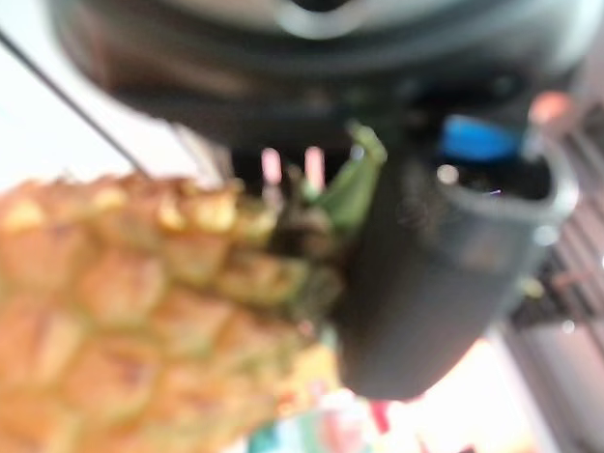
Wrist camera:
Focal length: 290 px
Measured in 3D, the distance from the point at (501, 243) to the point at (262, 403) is 6 cm.
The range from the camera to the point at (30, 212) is 8 cm.
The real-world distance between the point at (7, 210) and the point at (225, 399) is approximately 7 cm.
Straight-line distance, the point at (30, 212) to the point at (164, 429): 6 cm.
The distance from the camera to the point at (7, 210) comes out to 8 cm.
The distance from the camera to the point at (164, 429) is 7 cm.
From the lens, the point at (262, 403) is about 7 cm away.
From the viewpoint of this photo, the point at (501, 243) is 6 cm away.
